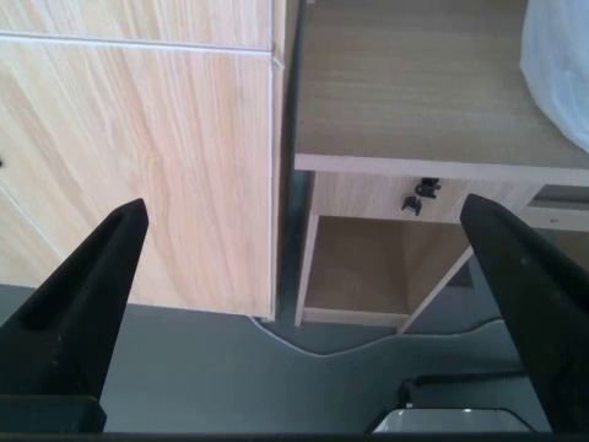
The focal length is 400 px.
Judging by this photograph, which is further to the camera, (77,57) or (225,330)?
(225,330)

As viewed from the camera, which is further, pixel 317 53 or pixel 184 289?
pixel 184 289

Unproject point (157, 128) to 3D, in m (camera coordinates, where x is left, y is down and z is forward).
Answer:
(0.165, -0.111, 0.484)

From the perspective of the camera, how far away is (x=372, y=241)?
108.0cm

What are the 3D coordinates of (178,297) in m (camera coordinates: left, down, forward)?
(0.267, 0.177, 0.922)

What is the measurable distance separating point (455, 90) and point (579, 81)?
0.13 meters

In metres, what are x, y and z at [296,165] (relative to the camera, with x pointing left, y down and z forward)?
(-0.001, -0.064, 0.481)

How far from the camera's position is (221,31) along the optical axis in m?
0.38

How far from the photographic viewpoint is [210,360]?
3.324ft

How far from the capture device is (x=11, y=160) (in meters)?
0.55

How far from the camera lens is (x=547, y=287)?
0.09m

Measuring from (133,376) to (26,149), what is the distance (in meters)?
0.66

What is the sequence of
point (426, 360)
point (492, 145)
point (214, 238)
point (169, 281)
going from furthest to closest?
1. point (426, 360)
2. point (169, 281)
3. point (214, 238)
4. point (492, 145)

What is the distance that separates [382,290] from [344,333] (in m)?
0.16

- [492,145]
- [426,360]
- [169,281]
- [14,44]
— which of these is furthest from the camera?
[426,360]

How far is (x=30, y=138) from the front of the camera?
1.679 ft

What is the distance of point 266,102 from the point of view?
0.45 m

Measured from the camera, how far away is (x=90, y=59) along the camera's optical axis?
16.09 inches

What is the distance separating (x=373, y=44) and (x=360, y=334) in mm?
724

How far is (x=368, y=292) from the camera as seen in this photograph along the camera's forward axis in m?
1.00

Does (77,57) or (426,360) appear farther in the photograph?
(426,360)

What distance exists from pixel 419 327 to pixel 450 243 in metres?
0.40

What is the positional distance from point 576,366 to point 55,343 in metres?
0.10
